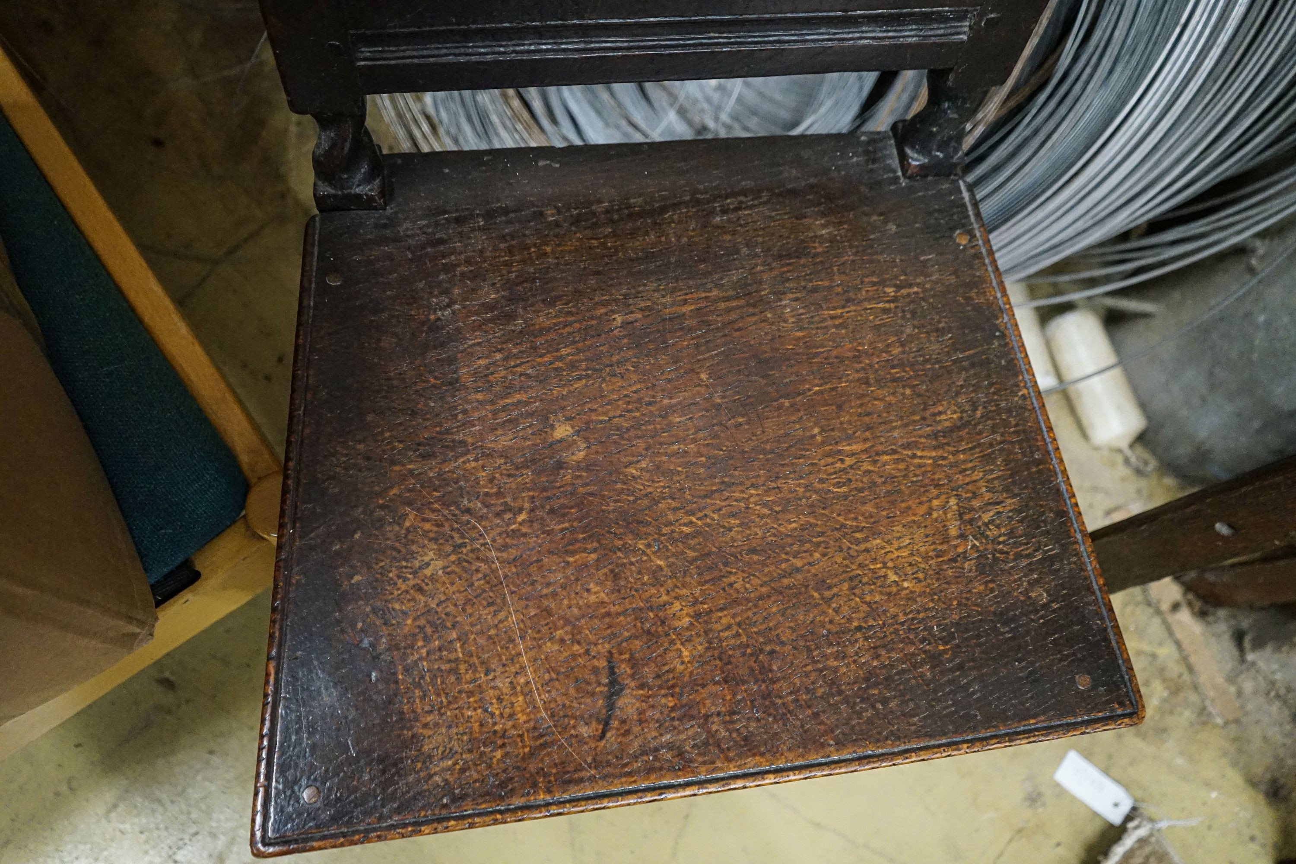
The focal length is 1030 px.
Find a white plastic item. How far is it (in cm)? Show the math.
Location: (1100, 390)
Edge pixels: (1065, 312), (1126, 449)
Apparent size = √((1126 − 1065)² + (449 − 312)²) = 150 px
True size ≈ 14.4 cm
Depth = focal length × true size / apparent size = 1030 × 14.4 / 150 = 98.9 cm
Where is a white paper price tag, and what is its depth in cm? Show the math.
Location: (1094, 788)
Edge pixels: (1062, 762), (1126, 815)
Apparent size = √((1126 − 1062)² + (815 − 762)²) = 83 px
True size ≈ 7.5 cm
Depth = focal length × true size / apparent size = 1030 × 7.5 / 83 = 93.1 cm
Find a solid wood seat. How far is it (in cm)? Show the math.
Location: (662, 491)
Edge pixels: (280, 549), (1051, 439)
Apparent size = √((1051 − 280)² + (549 − 439)²) = 779 px
True size ≈ 44.0 cm
Depth = focal length × true size / apparent size = 1030 × 44.0 / 779 = 58.2 cm
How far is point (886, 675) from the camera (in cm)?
56.4
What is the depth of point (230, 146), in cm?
97.6
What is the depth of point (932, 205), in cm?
63.8
